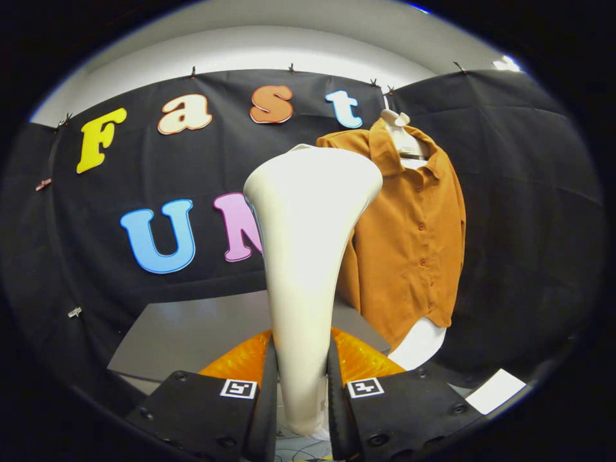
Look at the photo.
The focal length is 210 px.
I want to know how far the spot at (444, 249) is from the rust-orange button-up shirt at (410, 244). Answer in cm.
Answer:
12.6
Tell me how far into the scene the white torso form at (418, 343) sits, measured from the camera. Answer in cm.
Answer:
44.9
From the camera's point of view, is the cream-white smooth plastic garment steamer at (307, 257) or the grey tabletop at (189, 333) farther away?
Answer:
grey tabletop
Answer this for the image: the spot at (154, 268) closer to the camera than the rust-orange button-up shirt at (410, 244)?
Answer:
No
